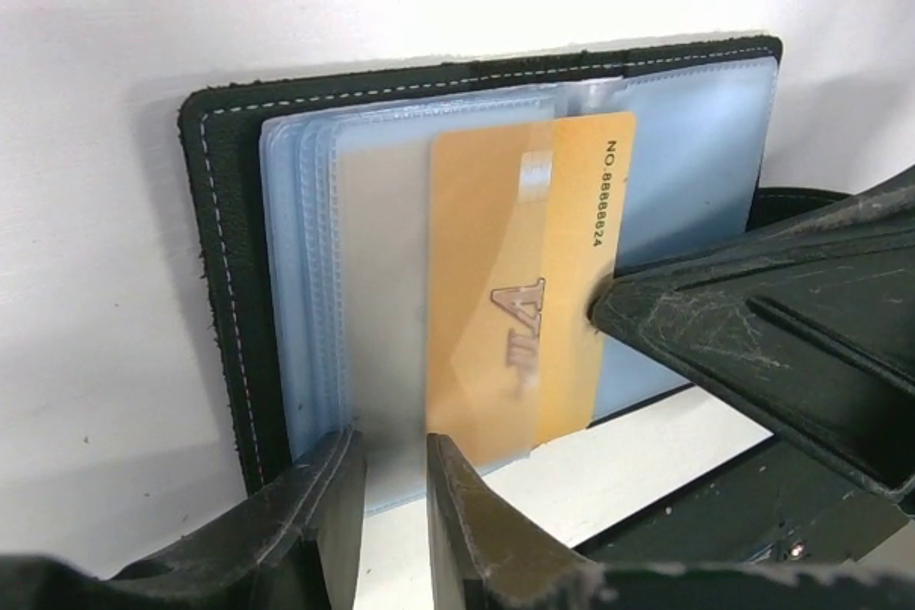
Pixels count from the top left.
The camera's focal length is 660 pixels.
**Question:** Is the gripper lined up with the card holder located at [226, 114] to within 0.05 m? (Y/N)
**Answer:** N

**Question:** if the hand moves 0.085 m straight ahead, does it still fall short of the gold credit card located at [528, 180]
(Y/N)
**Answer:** N

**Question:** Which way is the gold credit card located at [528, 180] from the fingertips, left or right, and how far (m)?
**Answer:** right: 0.030

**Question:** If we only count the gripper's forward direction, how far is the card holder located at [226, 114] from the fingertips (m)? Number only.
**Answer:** 0.023

